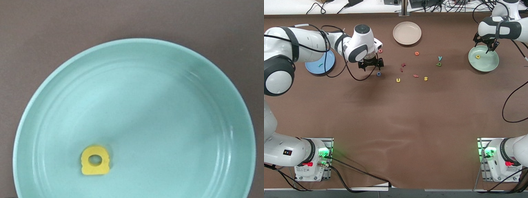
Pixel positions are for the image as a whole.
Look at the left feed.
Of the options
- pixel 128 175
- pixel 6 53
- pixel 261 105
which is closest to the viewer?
pixel 6 53

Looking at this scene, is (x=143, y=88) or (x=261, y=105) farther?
(x=261, y=105)

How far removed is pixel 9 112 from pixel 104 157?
89 millimetres

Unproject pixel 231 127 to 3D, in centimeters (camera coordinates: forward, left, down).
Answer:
(23.7, -8.4, 2.4)

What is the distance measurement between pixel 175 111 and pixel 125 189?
8.2cm

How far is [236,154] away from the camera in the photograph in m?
0.24

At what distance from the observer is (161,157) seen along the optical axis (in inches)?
9.44

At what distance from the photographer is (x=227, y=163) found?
0.797ft

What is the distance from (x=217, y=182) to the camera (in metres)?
0.25

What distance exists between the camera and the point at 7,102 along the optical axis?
216 mm

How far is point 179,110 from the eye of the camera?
0.24 m

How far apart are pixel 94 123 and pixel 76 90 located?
0.107 ft

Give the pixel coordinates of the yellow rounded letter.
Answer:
(94, 161)

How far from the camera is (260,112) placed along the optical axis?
0.26 metres

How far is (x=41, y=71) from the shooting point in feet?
0.72

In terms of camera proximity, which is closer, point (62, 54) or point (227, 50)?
point (62, 54)

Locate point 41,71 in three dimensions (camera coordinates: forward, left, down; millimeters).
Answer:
(219, 76, -23)

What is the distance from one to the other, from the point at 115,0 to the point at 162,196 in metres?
0.18
